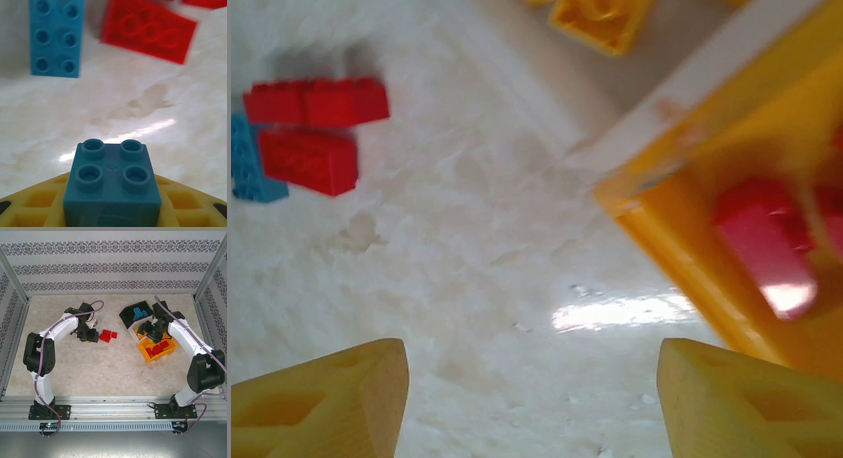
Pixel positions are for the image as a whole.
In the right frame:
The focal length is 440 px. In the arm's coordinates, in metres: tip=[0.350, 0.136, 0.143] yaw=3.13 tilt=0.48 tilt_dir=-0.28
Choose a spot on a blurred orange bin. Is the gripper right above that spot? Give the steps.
Blurred orange bin: at (676, 257)
Spot straight below the gripper: (635, 220)
Gap right in the image ≈ 0.016 m
Gap up in the image ≈ -0.014 m
Image right, in the arm's axes = (cos(yaw), sin(yaw)) = (cos(3.13), sin(3.13)) = (-1.000, 0.012)
Image up, in the arm's axes = (-sin(yaw), cos(yaw)) = (-0.012, -1.000)
Move = gap right × image right + gap up × image up = 0.016 × (-1.000, 0.012) + (-0.014) × (-0.012, -1.000) = (-0.016, 0.014) m
Target = tip + move = (0.350, 0.136) + (-0.016, 0.014) = (0.334, 0.150) m
Distance to move = √((-0.016)² + 0.014²) = 0.021 m
Lined up (within 0.02 m)? 0.021 ≥ 0.02, so no
